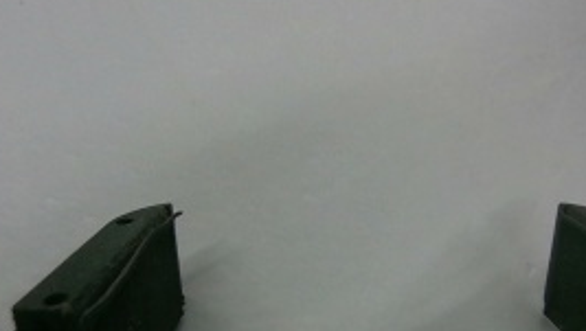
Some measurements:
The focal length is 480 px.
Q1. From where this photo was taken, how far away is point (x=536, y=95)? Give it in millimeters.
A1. Approx. 135 millimeters.

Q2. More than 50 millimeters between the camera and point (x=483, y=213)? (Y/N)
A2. Y.

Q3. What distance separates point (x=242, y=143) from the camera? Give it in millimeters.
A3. Approx. 124 millimeters.

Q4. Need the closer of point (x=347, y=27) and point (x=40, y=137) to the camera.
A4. Point (x=40, y=137).

